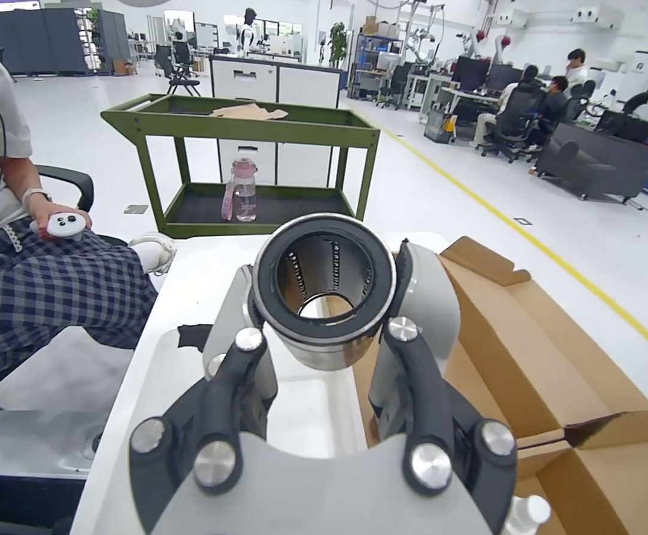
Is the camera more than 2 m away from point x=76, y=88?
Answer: yep
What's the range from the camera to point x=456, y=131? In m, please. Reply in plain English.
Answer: Roughly 4.92 m from the viewpoint.
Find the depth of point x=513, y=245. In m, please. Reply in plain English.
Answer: That's 1.99 m.
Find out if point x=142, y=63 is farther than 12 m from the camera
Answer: nope
